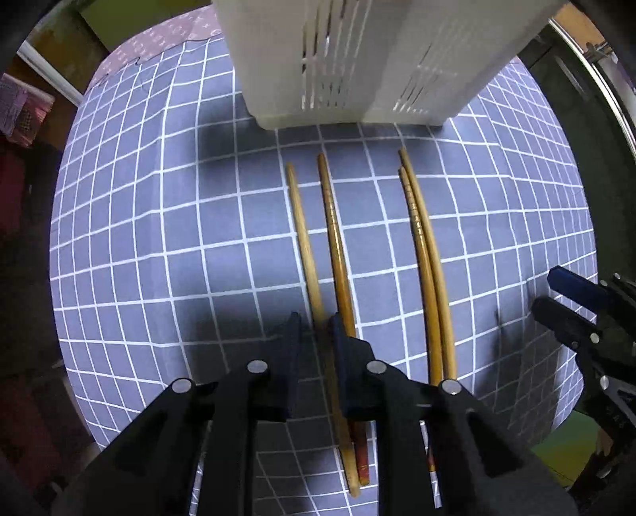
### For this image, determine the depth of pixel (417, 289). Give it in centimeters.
Around 13.4 centimeters.

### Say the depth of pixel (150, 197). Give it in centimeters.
13.0 centimeters from the camera.

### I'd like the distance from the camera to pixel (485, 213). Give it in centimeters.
Looks like 13.9 centimeters.

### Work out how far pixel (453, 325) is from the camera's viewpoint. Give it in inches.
Roughly 5.3 inches.

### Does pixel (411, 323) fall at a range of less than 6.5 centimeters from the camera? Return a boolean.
False

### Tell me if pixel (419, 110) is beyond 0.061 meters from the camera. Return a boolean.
True

